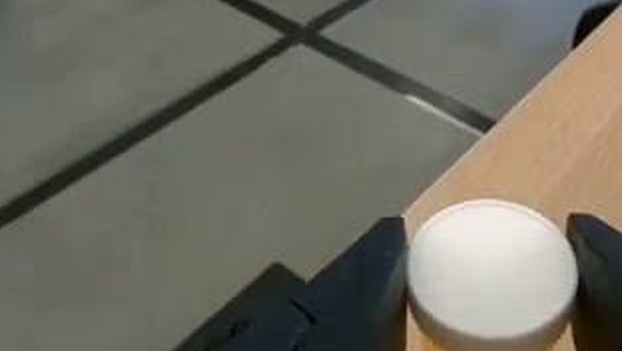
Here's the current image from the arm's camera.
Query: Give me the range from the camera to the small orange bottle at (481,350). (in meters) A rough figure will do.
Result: Close to 0.09 m.
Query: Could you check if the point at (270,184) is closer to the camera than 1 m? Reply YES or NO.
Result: NO
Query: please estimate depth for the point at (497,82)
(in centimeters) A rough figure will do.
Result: The depth is 165 cm.
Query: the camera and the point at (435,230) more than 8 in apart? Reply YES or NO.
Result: NO
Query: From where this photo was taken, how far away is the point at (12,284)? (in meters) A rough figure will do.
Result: 1.45 m from the camera.
